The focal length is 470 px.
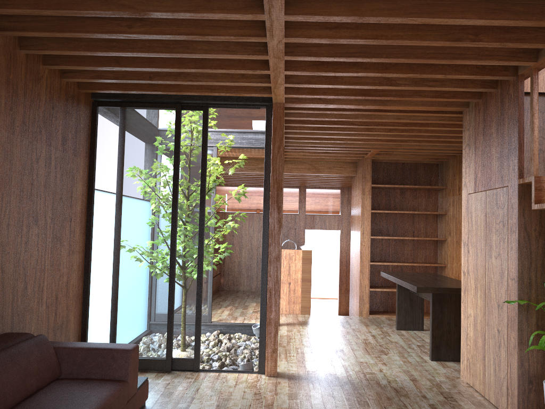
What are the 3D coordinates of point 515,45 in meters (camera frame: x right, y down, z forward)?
(1.33, -0.91, 2.67)

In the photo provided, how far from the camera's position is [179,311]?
13.2 feet

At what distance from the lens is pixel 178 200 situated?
13.4 ft

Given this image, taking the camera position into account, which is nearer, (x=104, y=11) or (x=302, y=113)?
(x=104, y=11)

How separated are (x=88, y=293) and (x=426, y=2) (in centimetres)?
335

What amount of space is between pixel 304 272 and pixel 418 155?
7.61 feet

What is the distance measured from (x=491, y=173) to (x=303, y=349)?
2543mm

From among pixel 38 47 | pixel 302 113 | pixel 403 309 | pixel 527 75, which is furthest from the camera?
pixel 403 309

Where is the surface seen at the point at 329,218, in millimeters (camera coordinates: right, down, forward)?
(975, 216, 9400)

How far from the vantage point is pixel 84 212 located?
13.0 ft

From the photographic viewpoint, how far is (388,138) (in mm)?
5370

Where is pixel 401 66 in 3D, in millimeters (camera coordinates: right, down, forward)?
(825, -954, 3210)

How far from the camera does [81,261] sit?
3.94 meters

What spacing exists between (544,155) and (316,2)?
2.80 meters

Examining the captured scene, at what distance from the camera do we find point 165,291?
399cm

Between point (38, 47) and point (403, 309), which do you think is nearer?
point (38, 47)

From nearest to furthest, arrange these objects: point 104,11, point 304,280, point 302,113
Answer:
point 104,11 → point 302,113 → point 304,280

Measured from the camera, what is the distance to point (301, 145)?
612cm

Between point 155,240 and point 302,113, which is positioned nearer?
point 155,240

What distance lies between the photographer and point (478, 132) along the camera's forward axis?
12.4ft

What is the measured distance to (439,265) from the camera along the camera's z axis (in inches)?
269

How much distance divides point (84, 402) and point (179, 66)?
7.02ft

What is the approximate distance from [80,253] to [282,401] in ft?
6.66
